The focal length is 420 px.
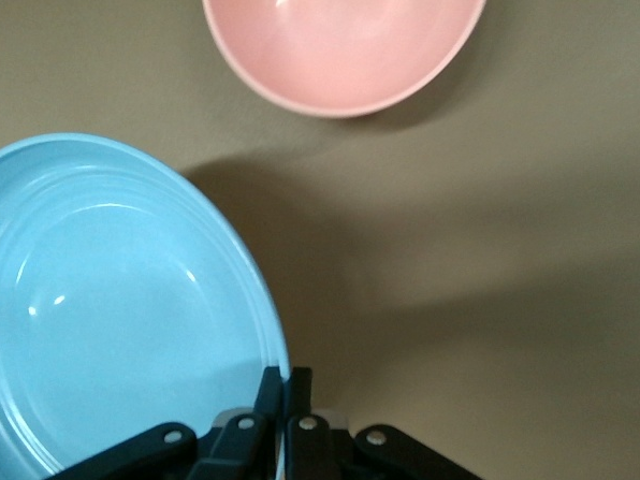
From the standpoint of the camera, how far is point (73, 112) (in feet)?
0.927

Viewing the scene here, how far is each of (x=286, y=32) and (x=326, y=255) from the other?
0.441 ft

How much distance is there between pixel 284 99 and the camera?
0.660 feet

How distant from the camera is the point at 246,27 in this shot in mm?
221

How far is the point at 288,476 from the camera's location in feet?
0.299

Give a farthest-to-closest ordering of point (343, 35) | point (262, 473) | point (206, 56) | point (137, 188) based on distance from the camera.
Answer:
point (206, 56) → point (343, 35) → point (137, 188) → point (262, 473)

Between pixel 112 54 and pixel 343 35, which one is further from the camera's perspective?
pixel 112 54

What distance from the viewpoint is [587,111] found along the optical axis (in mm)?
233

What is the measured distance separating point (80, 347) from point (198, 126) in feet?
0.508

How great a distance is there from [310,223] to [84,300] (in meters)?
0.138

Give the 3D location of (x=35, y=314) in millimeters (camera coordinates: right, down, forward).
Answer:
(-121, 32, 174)

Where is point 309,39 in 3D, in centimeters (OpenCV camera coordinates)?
(-0.6, -11.5, 23.7)

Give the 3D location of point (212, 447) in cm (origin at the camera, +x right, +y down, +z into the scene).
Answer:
(-3.0, 5.7, 11.3)

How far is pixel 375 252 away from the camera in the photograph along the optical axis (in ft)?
0.869

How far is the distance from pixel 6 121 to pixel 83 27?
0.292 ft

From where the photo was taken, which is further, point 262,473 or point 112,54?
point 112,54

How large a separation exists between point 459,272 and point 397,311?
4.6 cm

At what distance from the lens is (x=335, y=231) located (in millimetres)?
267

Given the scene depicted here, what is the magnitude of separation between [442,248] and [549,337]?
0.086 metres

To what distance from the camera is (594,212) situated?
24.1 cm

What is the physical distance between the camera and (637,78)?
8.95 inches

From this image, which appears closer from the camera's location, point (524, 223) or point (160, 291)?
point (160, 291)

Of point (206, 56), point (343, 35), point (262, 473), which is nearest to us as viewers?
point (262, 473)
